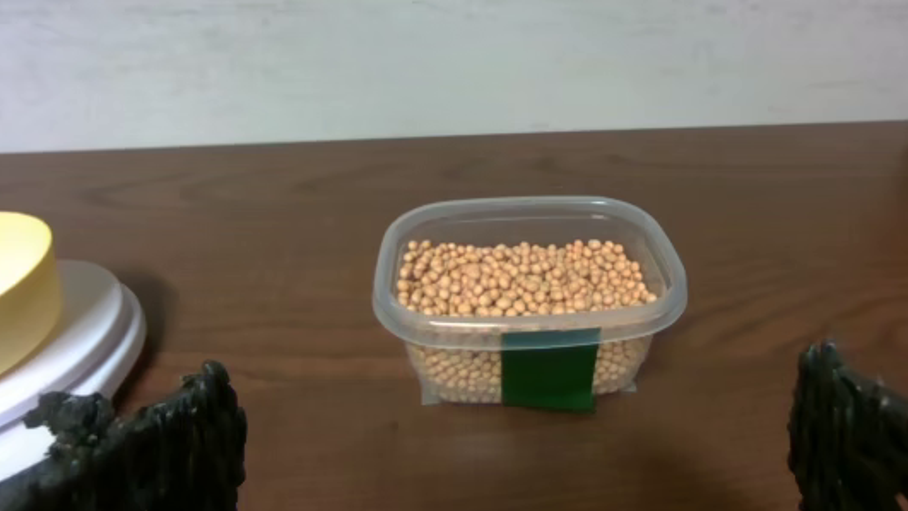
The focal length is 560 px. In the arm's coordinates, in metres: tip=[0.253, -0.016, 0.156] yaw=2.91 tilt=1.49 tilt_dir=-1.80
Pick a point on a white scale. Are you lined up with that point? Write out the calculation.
White scale: at (84, 359)
Where the gripper would land, going straight down: below the picture
Error right in the picture: about -0.218 m
Error up in the picture: about 0.144 m
Picture right, in the arm's axes = (cos(yaw), sin(yaw)) = (cos(2.91), sin(2.91)) = (-0.973, 0.230)
Picture up, in the arm's axes = (-sin(yaw), cos(yaw)) = (-0.230, -0.973)
Move = error right * picture right + error up * picture up = -0.218 * (-0.973, 0.230) + 0.144 * (-0.230, -0.973) = (0.179, -0.190) m
Goal = tip + move = (0.253, -0.016) + (0.179, -0.190) = (0.432, -0.206) m
Distance to move = sqrt(0.179^2 + (-0.190)^2) = 0.261 m
Lined up (within 0.02 m)? 0.261 >= 0.02, so no
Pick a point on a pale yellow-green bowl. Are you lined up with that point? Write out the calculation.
Pale yellow-green bowl: at (12, 299)
Where the gripper would land, going straight down: below the picture
Error right in the picture: about -0.232 m
Error up in the picture: about 0.138 m
Picture right, in the arm's axes = (cos(yaw), sin(yaw)) = (cos(2.91), sin(2.91)) = (-0.973, 0.230)
Picture up, in the arm's axes = (-sin(yaw), cos(yaw)) = (-0.230, -0.973)
Move = error right * picture right + error up * picture up = -0.232 * (-0.973, 0.230) + 0.138 * (-0.230, -0.973) = (0.194, -0.188) m
Goal = tip + move = (0.253, -0.016) + (0.194, -0.188) = (0.447, -0.204) m
Distance to move = sqrt(0.194^2 + (-0.188)^2) = 0.270 m
Lined up (within 0.02 m)? 0.270 >= 0.02, so no
